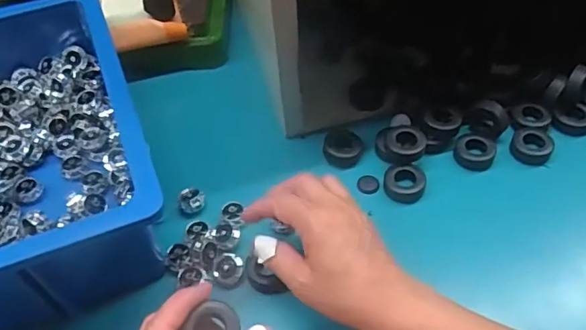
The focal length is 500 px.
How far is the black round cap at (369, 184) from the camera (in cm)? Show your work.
Edge pixels: (356, 184), (379, 184)
True size: about 2.2 cm
Apparent size = 379 - 356 = 23 px
Distance = focal length * true size / apparent size = 500 * 2.2 / 23 = 47.8 cm
